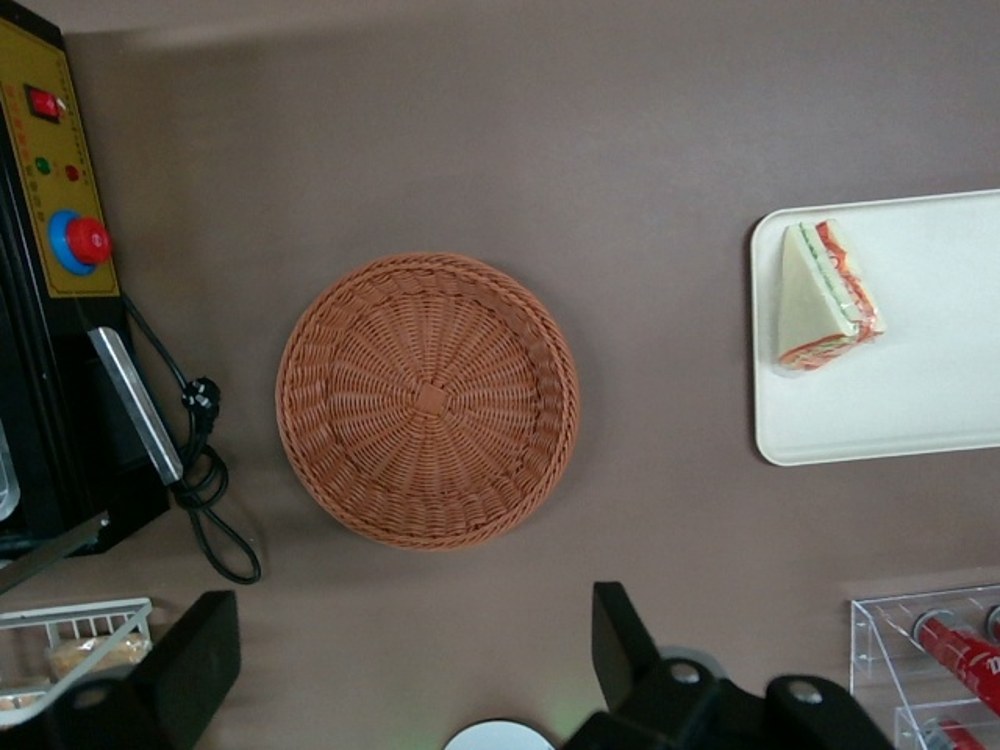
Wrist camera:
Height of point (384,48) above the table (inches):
0
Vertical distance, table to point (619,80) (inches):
0
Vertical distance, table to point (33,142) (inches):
4
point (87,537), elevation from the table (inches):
6
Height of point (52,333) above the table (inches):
5
